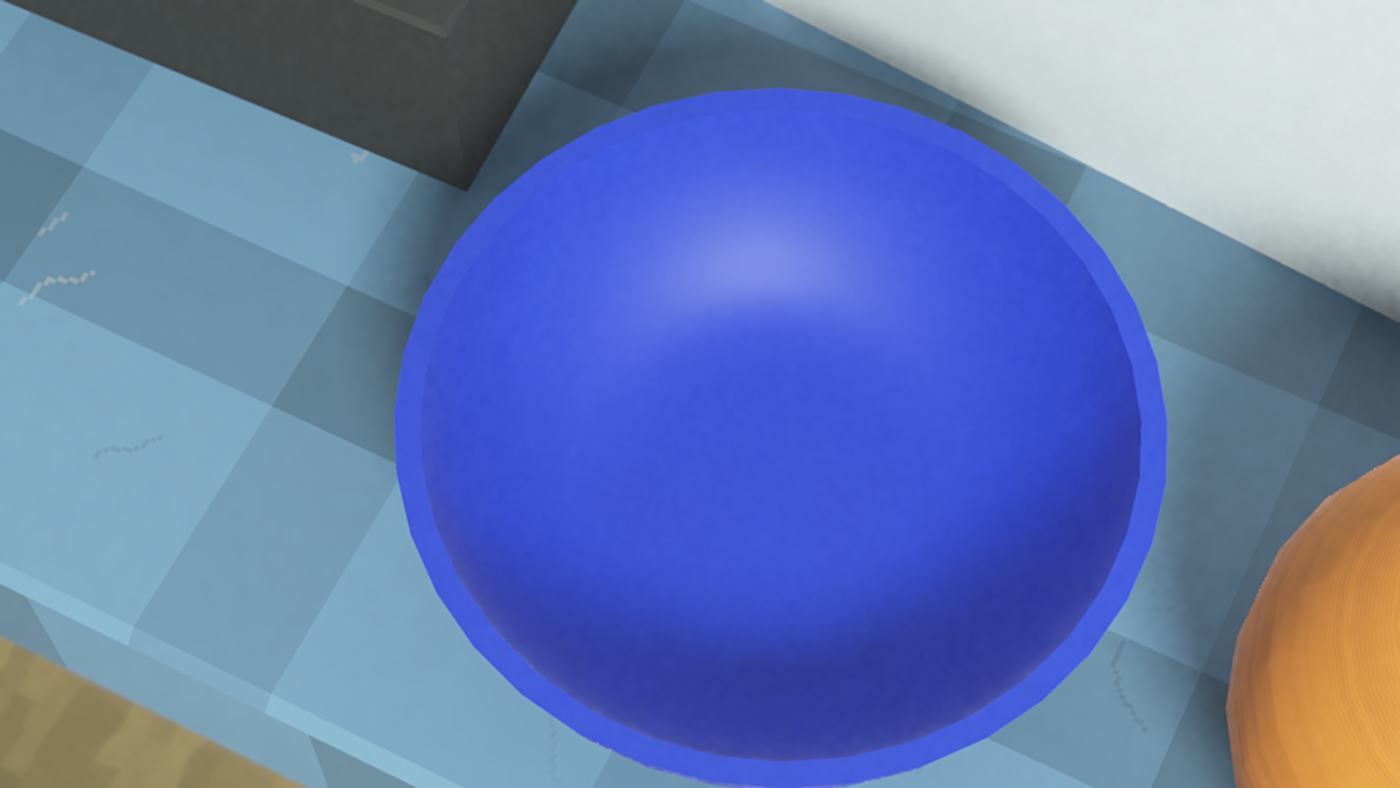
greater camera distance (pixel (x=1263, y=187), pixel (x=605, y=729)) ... pixel (x=1263, y=187)
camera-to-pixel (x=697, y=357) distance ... 13.5 inches
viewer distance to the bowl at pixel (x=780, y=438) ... 13.4 inches
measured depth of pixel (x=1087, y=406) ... 12.9 inches
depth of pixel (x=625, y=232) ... 13.4 inches
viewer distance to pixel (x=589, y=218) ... 13.2 inches
